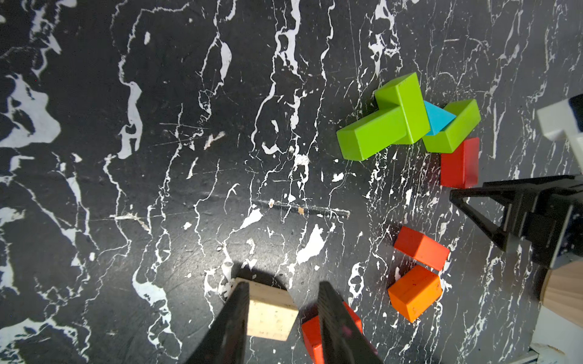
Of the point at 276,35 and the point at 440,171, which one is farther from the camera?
the point at 440,171

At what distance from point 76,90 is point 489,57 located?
45.6 cm

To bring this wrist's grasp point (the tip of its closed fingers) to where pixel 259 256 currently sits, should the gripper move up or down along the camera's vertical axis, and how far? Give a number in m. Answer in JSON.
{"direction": "down", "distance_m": 0.020}

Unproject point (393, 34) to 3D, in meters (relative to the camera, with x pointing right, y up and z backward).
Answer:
(0.117, 0.146, -0.219)

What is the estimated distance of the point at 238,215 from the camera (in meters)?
0.185

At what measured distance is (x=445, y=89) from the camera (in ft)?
0.846

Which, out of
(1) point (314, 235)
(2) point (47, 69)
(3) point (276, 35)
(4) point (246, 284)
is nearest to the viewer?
(4) point (246, 284)

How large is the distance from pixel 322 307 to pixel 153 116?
0.163 m

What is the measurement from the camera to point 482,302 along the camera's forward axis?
0.364 metres

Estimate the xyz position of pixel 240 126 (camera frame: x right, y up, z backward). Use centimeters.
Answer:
(-3.9, 4.2, -17.5)

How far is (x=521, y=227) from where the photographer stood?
0.634 ft

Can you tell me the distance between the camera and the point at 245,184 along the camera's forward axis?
7.22 inches

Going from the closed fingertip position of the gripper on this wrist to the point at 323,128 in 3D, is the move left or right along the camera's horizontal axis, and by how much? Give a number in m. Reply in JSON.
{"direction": "right", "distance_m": 0.038}

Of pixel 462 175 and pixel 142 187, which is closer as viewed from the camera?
pixel 142 187

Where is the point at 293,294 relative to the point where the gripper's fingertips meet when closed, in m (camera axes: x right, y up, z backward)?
(0.008, -0.065, -0.122)

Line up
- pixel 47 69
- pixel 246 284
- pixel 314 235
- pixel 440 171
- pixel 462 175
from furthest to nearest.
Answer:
1. pixel 440 171
2. pixel 462 175
3. pixel 314 235
4. pixel 47 69
5. pixel 246 284

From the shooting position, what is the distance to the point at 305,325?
22.5cm

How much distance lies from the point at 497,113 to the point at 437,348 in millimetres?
358

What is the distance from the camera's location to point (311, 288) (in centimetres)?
22.5

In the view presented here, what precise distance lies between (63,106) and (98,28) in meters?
0.054

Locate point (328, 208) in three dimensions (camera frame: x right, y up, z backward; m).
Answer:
(0.046, -0.030, -0.219)

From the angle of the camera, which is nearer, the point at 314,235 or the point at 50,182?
the point at 50,182

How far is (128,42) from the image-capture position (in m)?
0.141

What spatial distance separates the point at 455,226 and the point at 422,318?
13.8cm

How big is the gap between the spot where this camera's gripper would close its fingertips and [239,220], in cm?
10.1

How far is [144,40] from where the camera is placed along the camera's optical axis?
0.473ft

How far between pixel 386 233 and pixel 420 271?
0.076 meters
